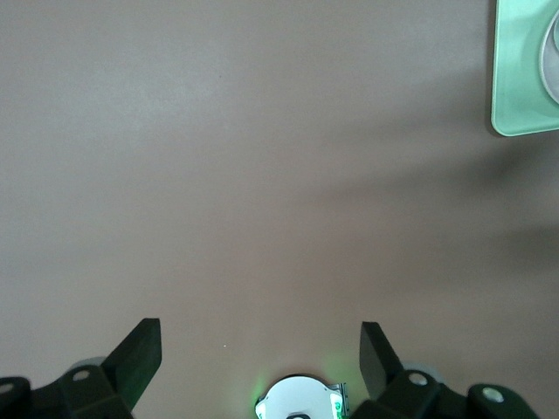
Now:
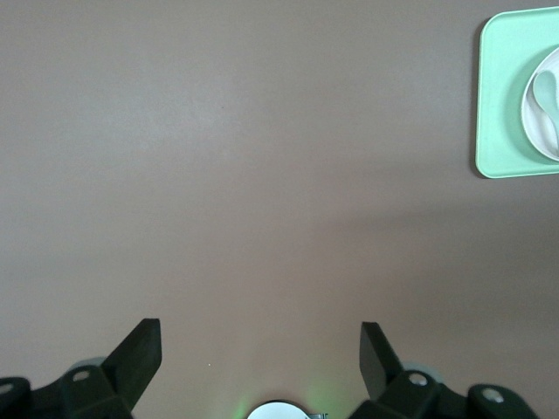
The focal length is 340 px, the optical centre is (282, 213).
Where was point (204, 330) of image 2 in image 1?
[217, 312]
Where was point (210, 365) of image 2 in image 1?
[225, 346]
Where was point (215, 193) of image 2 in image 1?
[218, 170]
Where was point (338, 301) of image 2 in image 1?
[353, 273]
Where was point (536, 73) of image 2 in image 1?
[556, 19]
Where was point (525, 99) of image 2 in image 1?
[545, 49]
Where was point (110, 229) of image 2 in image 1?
[109, 216]
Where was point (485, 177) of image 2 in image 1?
[501, 135]
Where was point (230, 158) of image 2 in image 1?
[232, 131]
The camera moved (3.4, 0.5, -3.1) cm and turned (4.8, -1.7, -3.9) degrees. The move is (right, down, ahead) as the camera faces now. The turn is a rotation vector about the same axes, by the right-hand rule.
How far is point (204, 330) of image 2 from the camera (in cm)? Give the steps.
In image 1: (217, 312)
Lens distortion: small
Corrected for the turn = (217, 312) rotated by (-4.8, 1.7, 3.9) degrees = (218, 339)
Shift in x = 218 - 204 = 14 px
Pixels from centre = 218 - 282 = -64 px
Depth = (focal length * move right - pixels from centre * move ahead) / shift = (340 * 3.4 - (-64) * (-3.1)) / 14 = (1156 - 198.4) / 14 = 957.6 / 14 = 68.4 cm
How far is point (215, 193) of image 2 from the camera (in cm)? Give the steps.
In image 1: (218, 170)
Lens distortion: small
Corrected for the turn = (218, 170) rotated by (-4.8, 1.7, 3.9) degrees = (231, 195)
Shift in x = 231 - 215 = 16 px
Pixels from centre = 231 - 282 = -51 px
Depth = (focal length * move right - pixels from centre * move ahead) / shift = (340 * 3.4 - (-51) * (-3.1)) / 16 = (1156 - 158.1) / 16 = 997.9 / 16 = 62.4 cm
